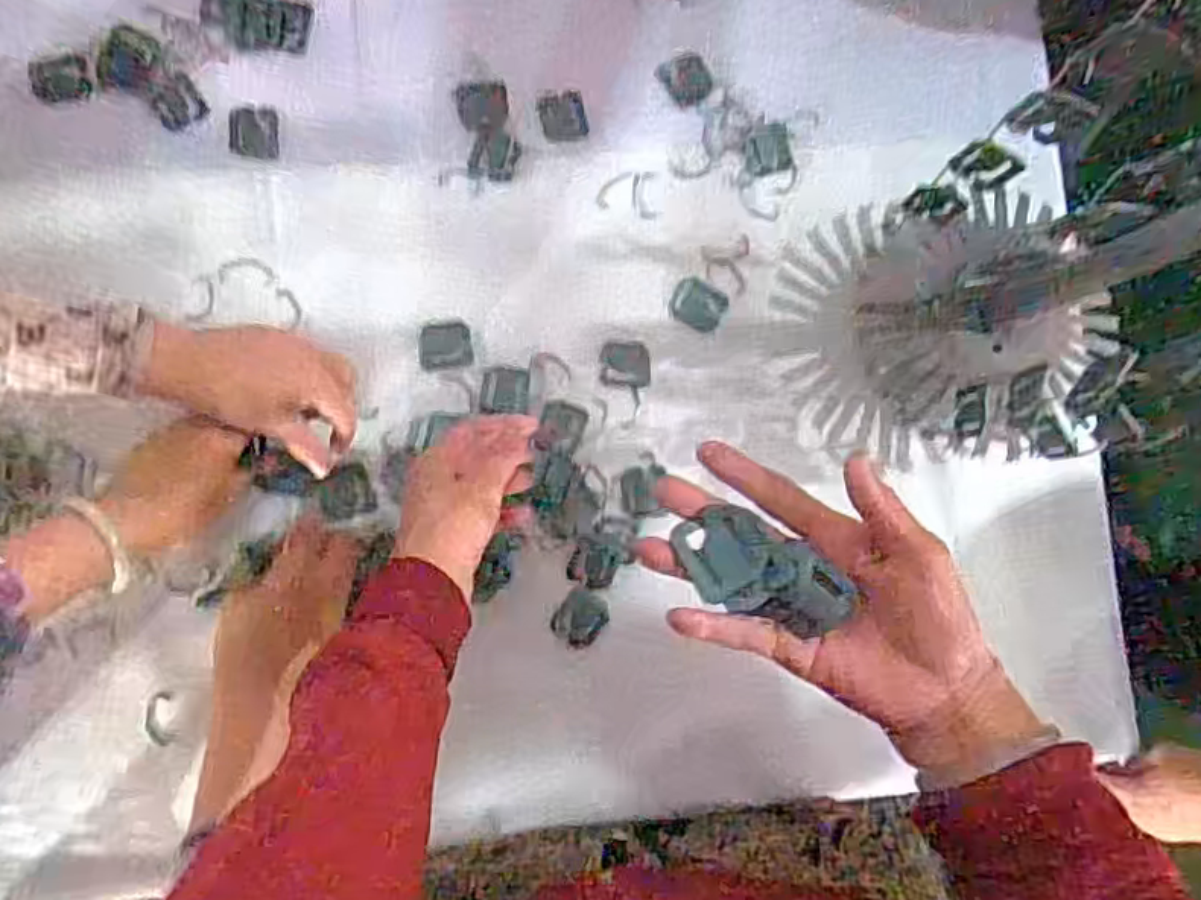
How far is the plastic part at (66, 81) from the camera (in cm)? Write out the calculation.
Opposite edges: (28, 77), (94, 78)
Actual size ≈ 4.7 cm
Size in the image = sqrt((94 - 28)^2 + (78 - 77)^2) = 66 px
Focal length ≈ 890 px
Depth = focal length * actual size / size in the image = 890 * 4.7 / 66 = 63.4 cm
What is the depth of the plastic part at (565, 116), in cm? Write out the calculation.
Opposite edges: (565, 89), (565, 142)
Actual size ≈ 4.1 cm
Size in the image = 142 - 89 = 53 px
Depth = focal length * actual size / size in the image = 890 * 4.1 / 53 = 68.8 cm
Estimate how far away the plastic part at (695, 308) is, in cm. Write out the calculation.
Opposite edges: (673, 290), (723, 317)
Actual size ≈ 4.4 cm
Size in the image = sqrt((723 - 673)^2 + (317 - 290)^2) = 57 px
Depth = focal length * actual size / size in the image = 890 * 4.4 / 57 = 68.7 cm
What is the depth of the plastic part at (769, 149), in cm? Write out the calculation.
Opposite edges: (770, 122), (770, 175)
Actual size ≈ 4.2 cm
Size in the image = 175 - 122 = 53 px
Depth = focal length * actual size / size in the image = 890 * 4.2 / 53 = 70.5 cm
